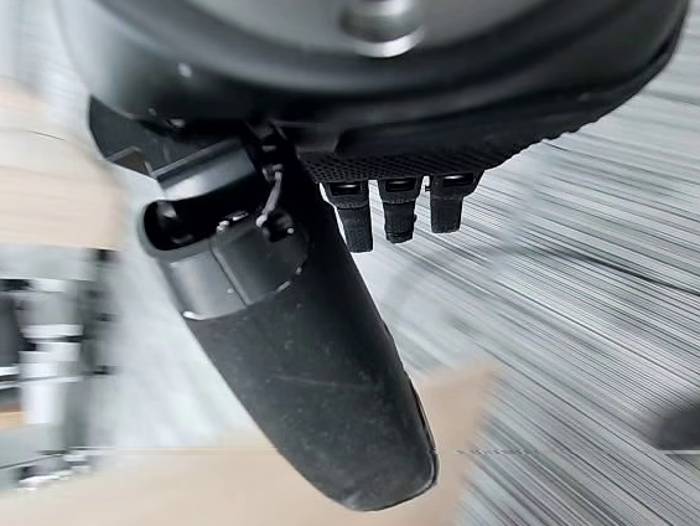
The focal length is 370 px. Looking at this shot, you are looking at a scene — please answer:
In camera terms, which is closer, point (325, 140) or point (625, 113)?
point (325, 140)

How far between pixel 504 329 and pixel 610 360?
0.154m

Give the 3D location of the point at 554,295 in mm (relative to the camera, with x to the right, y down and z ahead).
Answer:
(326, 53, 595)

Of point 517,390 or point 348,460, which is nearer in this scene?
point 348,460

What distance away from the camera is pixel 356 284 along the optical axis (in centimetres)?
7.3

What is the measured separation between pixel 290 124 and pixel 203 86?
1.3 cm

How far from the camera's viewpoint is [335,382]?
7.0 centimetres

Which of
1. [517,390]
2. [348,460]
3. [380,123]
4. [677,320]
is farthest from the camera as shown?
[517,390]

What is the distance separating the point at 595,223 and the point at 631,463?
34.6 cm

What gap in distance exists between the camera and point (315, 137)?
6.2cm

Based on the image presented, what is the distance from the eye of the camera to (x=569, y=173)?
23.30 inches

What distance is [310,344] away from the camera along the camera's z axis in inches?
2.59

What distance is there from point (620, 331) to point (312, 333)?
0.621m

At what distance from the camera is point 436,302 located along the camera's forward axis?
0.735 metres

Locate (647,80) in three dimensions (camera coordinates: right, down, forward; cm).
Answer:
(4.6, -2.8, 5.9)

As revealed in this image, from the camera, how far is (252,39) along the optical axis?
46mm

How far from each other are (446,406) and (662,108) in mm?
505

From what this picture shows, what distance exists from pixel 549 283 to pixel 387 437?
1.985 ft

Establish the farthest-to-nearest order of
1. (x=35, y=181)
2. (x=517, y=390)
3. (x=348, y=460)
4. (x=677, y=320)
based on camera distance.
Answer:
1. (x=35, y=181)
2. (x=517, y=390)
3. (x=677, y=320)
4. (x=348, y=460)

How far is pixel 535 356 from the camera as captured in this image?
1.999 feet

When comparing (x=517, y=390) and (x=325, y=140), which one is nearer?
(x=325, y=140)

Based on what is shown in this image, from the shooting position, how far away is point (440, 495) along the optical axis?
529mm

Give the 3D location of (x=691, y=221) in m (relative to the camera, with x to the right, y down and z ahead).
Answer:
(0.451, -0.054, 0.492)
